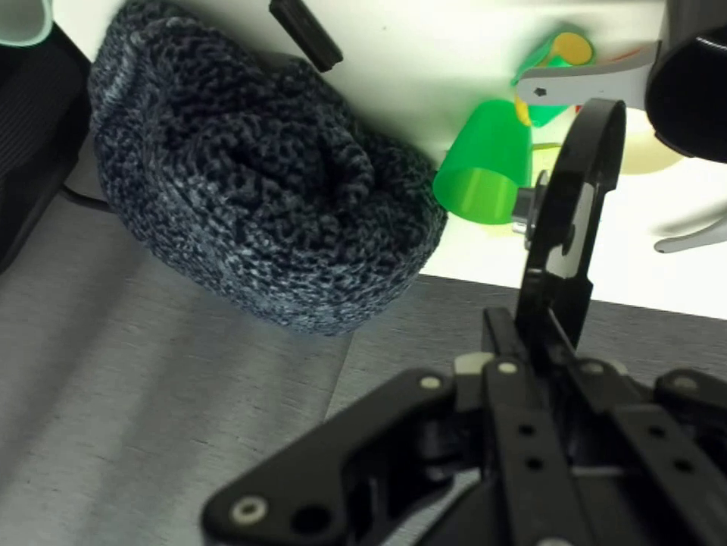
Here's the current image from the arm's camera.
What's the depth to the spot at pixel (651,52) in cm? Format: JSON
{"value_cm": 28.4}
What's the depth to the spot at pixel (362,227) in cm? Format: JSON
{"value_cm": 42.9}
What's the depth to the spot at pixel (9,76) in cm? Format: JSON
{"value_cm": 147.5}
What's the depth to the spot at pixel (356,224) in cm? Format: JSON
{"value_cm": 43.0}
